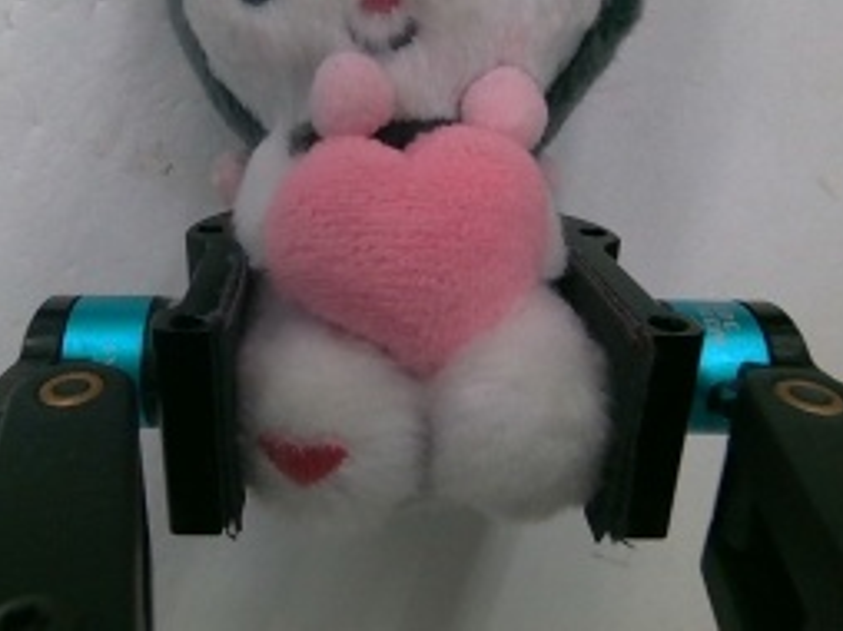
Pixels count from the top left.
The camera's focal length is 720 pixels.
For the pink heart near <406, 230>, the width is 1in.
